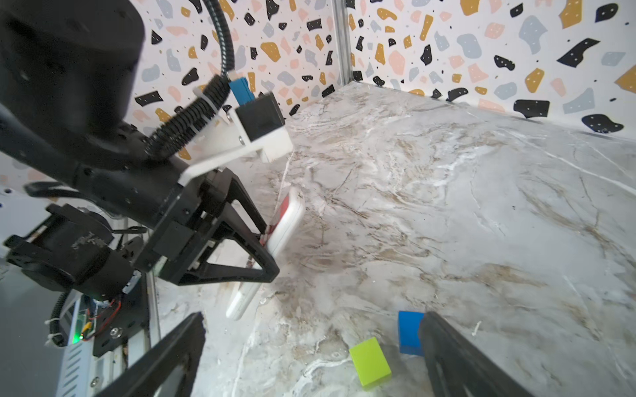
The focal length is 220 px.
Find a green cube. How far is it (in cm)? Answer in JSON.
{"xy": [369, 361], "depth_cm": 21.0}
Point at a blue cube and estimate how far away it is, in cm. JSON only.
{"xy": [409, 319], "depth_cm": 22.6}
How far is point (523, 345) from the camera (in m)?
0.216
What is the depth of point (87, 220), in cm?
30.6
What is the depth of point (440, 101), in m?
0.553
